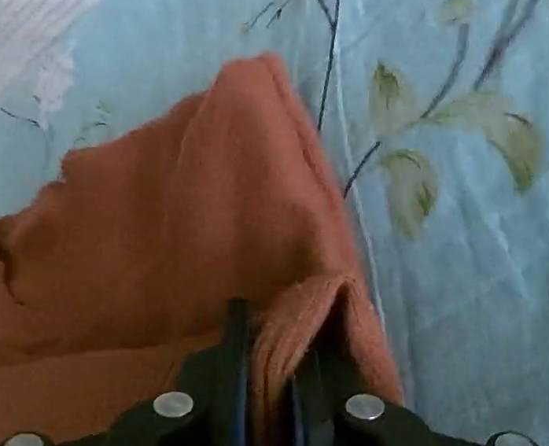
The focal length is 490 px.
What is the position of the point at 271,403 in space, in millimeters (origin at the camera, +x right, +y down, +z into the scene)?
(0, 35, 89)

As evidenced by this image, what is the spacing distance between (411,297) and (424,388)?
0.025 m

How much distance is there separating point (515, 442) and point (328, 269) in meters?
0.068

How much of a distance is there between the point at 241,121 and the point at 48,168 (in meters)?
0.247

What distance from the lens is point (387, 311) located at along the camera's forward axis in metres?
0.130

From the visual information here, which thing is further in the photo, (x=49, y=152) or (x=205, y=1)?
(x=49, y=152)

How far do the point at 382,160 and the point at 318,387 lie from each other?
76mm

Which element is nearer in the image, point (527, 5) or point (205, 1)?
point (527, 5)

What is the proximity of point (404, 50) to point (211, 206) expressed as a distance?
0.078 metres

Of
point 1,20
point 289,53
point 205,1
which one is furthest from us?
point 1,20

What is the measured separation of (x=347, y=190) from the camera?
0.147 m

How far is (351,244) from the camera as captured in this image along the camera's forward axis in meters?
0.134

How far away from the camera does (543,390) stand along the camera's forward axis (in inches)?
3.71

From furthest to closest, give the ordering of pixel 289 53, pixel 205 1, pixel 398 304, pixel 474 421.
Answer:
pixel 205 1 > pixel 289 53 > pixel 398 304 > pixel 474 421

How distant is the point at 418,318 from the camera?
0.123 meters

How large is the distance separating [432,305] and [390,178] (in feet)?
0.127

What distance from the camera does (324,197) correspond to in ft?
0.447

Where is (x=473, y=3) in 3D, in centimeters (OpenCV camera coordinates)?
(6.0, -6.4, 12.5)

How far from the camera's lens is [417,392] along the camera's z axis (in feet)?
0.387

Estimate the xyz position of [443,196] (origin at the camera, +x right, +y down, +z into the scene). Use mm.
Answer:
(45, -7, 123)

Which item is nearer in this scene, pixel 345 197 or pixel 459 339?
pixel 459 339

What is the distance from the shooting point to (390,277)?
131mm

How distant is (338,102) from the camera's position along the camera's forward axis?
15.7cm
